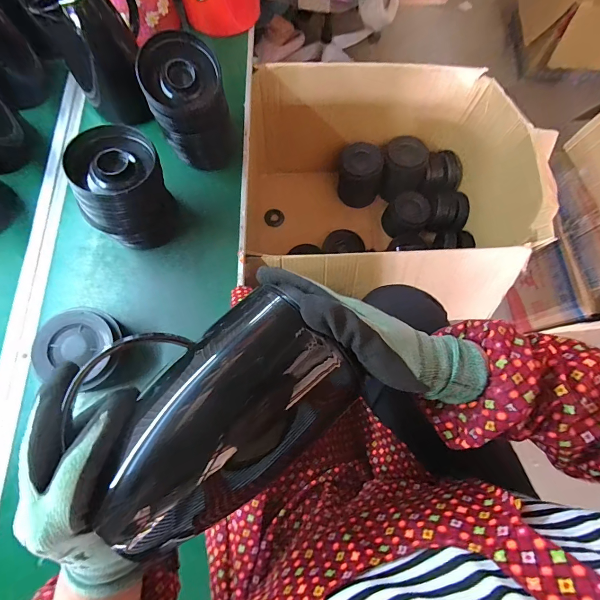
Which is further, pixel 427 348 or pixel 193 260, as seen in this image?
pixel 193 260

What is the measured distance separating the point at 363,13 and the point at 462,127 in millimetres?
674

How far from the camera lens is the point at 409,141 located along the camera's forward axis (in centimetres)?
97.1

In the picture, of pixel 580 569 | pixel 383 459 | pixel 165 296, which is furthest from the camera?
pixel 165 296

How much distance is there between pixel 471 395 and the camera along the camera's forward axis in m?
0.261

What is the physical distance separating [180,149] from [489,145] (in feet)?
2.462

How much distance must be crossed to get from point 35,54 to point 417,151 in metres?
0.920

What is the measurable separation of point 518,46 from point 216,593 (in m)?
2.551

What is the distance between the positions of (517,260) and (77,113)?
92.5 cm

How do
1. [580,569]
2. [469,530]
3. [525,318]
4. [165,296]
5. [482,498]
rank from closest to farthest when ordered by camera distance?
[580,569]
[469,530]
[482,498]
[165,296]
[525,318]

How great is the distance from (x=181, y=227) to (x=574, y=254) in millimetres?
1162

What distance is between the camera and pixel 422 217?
3.375 ft

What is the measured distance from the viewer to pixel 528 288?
49.42 inches

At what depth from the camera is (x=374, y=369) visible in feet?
0.791

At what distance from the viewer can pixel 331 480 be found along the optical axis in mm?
414

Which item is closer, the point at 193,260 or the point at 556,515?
the point at 556,515

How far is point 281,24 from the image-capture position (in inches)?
59.31

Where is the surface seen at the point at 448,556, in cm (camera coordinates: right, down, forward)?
(10.2, 17.6, 23.1)

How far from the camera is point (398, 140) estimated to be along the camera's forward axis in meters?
0.962

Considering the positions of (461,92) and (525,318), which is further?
(525,318)

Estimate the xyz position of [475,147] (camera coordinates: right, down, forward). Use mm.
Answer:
(470, -408, 904)

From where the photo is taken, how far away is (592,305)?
1.026m

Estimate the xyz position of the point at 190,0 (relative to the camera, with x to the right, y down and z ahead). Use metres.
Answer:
(-0.228, -0.624, 0.702)
